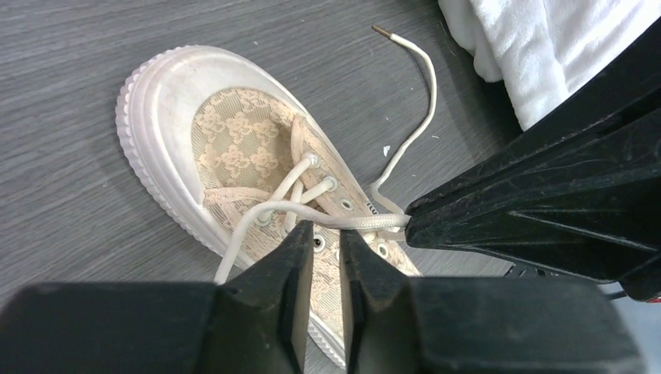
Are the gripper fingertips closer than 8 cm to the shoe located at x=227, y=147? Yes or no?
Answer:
yes
